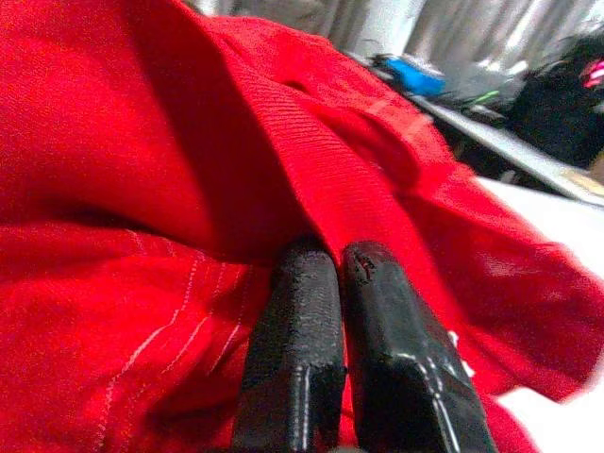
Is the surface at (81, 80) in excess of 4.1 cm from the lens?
Yes
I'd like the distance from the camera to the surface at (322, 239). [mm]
The surface at (322, 239) sits about 92 mm away.
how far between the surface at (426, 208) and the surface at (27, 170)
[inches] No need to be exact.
4 in
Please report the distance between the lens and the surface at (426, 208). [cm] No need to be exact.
That's 12 cm.
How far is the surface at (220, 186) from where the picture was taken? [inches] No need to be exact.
Estimated at 4 in.
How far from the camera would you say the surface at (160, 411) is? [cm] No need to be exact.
That's 9 cm.
